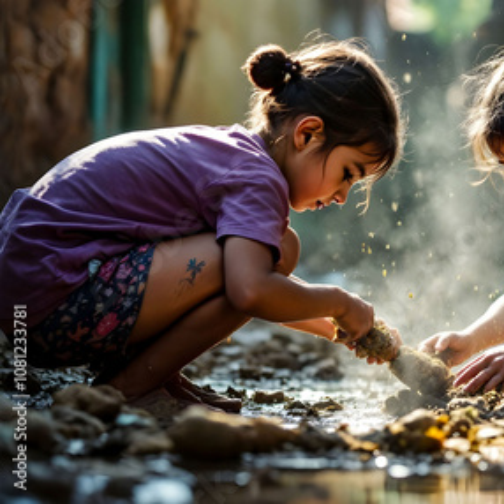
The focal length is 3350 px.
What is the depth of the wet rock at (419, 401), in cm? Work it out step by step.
Endpoints: (383, 410), (446, 397)
Physical size ≈ 8.3 cm
Size in the image = √((446 - 383)² + (410 - 397)²) = 64 px
Depth = focal length × physical size / size in the image = 3350 × 8.3 / 64 = 434.5 cm
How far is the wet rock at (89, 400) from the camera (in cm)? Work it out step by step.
Endpoints: (58, 391), (120, 410)
Physical size ≈ 7.7 cm
Size in the image = √((120 - 58)² + (410 - 391)²) = 65 px
Depth = focal length × physical size / size in the image = 3350 × 7.7 / 65 = 396.8 cm
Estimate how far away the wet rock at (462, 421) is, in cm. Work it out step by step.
Endpoints: (447, 421), (479, 421)
Physical size ≈ 3.8 cm
Size in the image = 479 - 447 = 32 px
Depth = focal length × physical size / size in the image = 3350 × 3.8 / 32 = 397.8 cm
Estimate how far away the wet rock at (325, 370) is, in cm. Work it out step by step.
Endpoints: (303, 373), (339, 361)
Physical size ≈ 5.5 cm
Size in the image = √((339 - 303)² + (373 - 361)²) = 38 px
Depth = focal length × physical size / size in the image = 3350 × 5.5 / 38 = 484.9 cm
